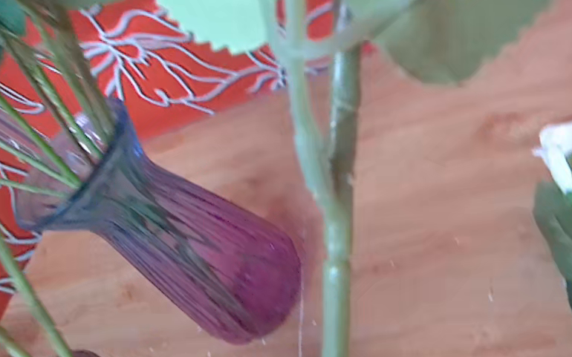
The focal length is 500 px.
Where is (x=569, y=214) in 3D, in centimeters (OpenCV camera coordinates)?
(19.1, 2.2, 31.9)

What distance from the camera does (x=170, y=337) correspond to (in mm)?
547

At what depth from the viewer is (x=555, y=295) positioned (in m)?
0.329

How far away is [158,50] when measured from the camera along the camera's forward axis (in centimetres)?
69.3

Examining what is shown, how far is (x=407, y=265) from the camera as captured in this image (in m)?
0.411

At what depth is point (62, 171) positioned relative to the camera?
0.369m

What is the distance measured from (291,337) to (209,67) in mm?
386

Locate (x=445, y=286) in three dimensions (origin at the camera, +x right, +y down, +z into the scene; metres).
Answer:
(0.124, 0.077, 0.381)

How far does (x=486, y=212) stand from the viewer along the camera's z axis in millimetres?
389

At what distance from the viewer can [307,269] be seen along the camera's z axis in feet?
1.563

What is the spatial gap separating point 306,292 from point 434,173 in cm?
15.4

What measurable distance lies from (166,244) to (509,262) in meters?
0.253

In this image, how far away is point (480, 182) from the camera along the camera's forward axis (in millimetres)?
406

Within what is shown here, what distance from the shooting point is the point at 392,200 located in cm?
45.4

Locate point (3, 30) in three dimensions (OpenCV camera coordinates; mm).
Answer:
(-159, -81, 296)
